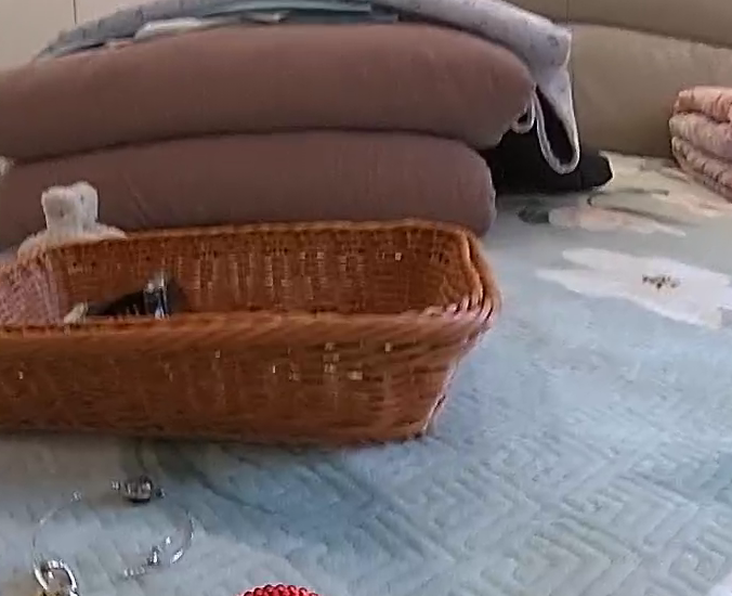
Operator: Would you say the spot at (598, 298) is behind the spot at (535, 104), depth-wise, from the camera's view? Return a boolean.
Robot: false
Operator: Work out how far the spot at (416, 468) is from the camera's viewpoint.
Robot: 26.0 centimeters
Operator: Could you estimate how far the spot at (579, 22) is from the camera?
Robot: 157.7 centimeters
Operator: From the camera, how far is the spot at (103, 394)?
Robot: 26.8 centimeters
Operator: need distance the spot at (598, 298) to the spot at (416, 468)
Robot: 27.8 centimeters
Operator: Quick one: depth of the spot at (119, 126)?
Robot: 68.4 centimeters
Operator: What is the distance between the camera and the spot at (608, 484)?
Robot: 24.6 centimeters
